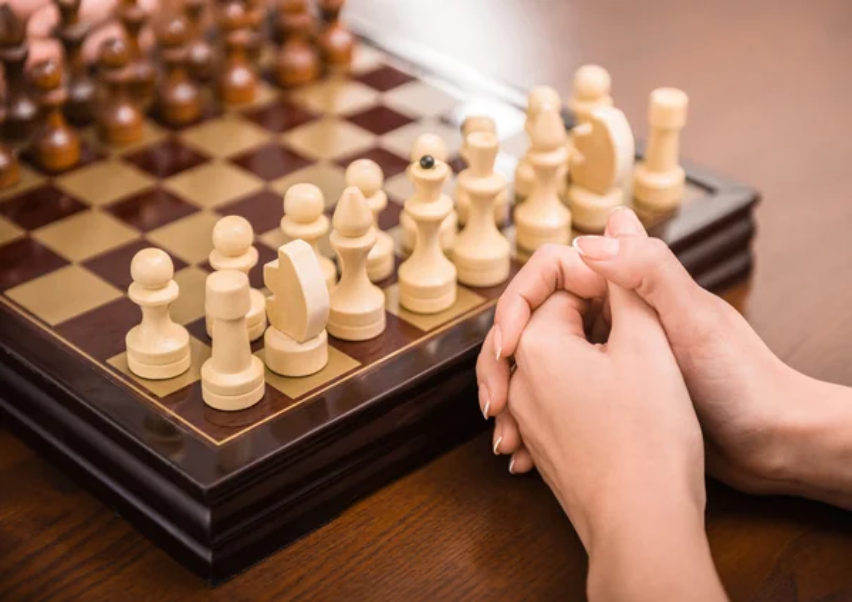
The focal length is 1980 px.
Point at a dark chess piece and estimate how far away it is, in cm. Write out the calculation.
Location: (53, 124)
Endpoints: (46, 60), (58, 171)
Span in pixels = √((58 - 46)² + (171 - 60)²) = 112 px
Real span ≈ 5.1 cm
Depth = focal length × real span / span in pixels = 1980 × 5.1 / 112 = 90.2 cm
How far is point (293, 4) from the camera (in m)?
0.992
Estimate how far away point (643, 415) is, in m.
0.708
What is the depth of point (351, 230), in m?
0.762
